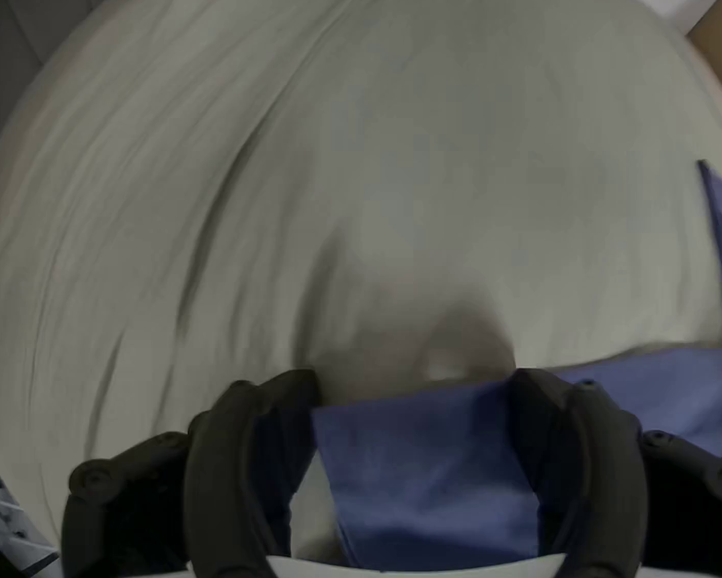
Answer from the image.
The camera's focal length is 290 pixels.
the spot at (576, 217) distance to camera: 9.6 centimetres
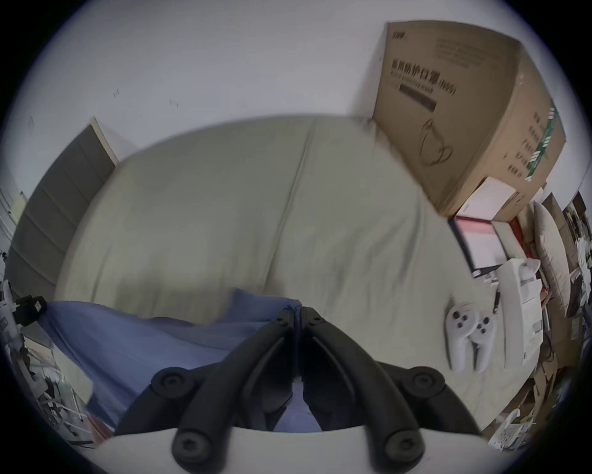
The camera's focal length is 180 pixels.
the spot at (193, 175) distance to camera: 45.2 centimetres
